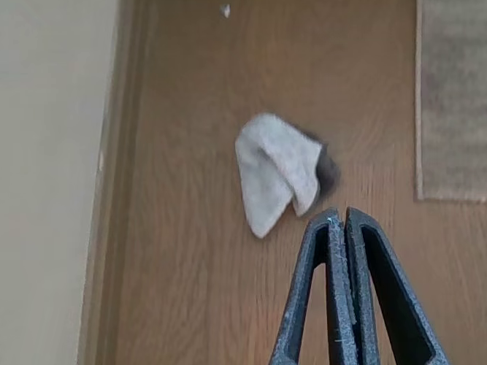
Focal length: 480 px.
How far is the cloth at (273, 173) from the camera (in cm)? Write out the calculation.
Real span ~ 10.2 cm
Endpoints: (240, 179), (316, 167)
Span in pixels = sqrt((316 - 240)**2 + (179 - 167)**2) = 77 px
Depth = focal length * real span / span in pixels = 480 * 10.2 / 77 = 63.6 cm
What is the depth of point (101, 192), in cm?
59.2
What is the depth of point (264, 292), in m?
0.65
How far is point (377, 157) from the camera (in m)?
0.67
